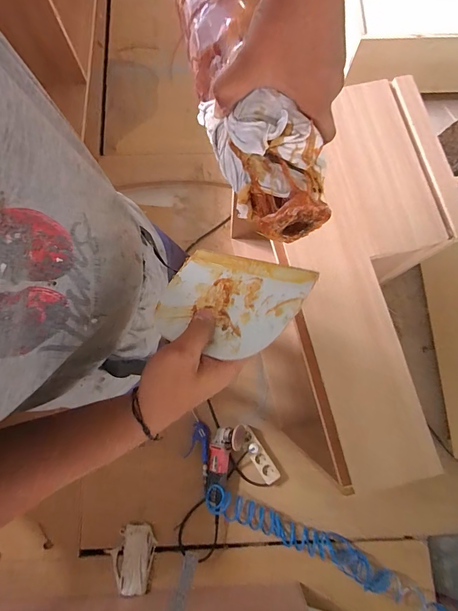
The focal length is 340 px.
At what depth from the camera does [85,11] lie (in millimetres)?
1670

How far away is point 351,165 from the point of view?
2.346 ft

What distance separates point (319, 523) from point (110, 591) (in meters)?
0.715

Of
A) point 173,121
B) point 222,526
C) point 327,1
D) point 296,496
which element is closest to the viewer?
point 327,1

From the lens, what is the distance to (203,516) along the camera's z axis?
1.284 metres

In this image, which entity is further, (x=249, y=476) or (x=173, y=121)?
(x=173, y=121)

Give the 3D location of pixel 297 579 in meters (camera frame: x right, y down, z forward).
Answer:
(0.243, 0.967, 1.210)

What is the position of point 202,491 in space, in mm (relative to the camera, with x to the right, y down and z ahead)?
(-90, 622, 1147)

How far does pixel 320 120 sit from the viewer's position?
0.938 feet

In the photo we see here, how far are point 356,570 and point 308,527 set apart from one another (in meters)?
0.199

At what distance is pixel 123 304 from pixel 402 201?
61.9 cm

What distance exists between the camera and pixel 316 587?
1.196 metres

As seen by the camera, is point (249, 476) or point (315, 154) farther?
point (249, 476)

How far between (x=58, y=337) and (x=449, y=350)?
1312mm

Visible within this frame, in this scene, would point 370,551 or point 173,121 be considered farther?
point 173,121

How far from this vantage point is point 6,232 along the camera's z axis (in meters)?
0.215

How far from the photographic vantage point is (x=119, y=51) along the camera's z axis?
1.549m

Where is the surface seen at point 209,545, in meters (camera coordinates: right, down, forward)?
(-0.067, 0.815, 1.164)

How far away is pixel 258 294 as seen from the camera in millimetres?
328

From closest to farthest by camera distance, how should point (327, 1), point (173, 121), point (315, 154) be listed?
point (327, 1), point (315, 154), point (173, 121)

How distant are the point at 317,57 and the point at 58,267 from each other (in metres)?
0.251

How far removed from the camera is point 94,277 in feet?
1.004

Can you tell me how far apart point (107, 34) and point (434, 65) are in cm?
144.2
